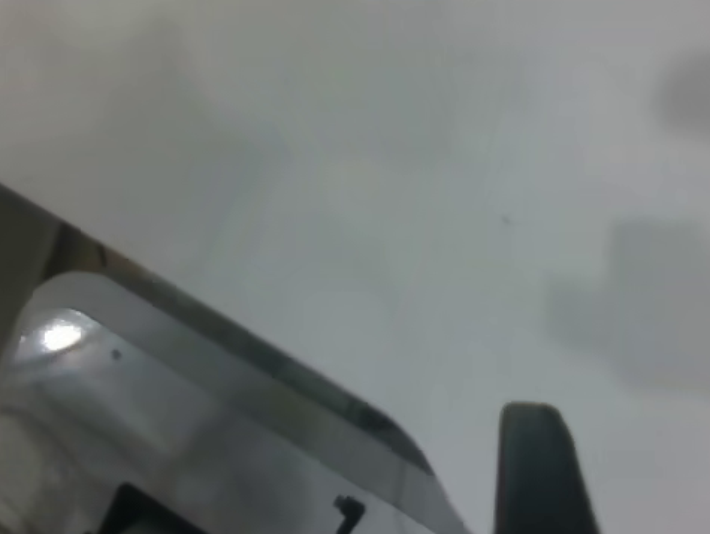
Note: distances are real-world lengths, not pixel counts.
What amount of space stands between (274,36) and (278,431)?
1.440 feet

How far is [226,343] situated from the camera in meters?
0.775

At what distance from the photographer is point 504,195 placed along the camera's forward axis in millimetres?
321

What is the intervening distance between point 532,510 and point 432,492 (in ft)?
2.066

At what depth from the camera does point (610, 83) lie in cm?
30.5

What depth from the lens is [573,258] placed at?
31.6 cm

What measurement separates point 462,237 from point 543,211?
0.030 meters

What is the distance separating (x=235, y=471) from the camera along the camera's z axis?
0.735 meters

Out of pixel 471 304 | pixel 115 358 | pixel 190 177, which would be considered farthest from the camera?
pixel 115 358

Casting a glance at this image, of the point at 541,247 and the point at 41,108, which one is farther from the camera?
the point at 41,108

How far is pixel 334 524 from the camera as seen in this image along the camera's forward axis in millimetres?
713

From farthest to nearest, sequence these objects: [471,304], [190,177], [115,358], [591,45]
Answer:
1. [115,358]
2. [190,177]
3. [471,304]
4. [591,45]

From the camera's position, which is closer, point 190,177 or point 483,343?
point 483,343

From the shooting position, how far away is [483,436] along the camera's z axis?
33.6cm

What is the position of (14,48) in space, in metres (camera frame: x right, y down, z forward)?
(-0.141, -0.090, 0.377)

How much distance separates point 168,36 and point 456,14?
0.375 ft

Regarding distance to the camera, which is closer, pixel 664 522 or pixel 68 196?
pixel 664 522

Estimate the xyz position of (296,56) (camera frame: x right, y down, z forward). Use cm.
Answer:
(-2.2, -7.9, 33.8)

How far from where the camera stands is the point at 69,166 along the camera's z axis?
0.377 m

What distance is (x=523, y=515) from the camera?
9.6 cm

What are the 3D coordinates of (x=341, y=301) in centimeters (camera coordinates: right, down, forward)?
(-0.5, 1.3, 34.6)

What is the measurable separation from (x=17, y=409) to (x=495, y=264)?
1.965 ft

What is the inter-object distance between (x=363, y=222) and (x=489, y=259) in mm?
49
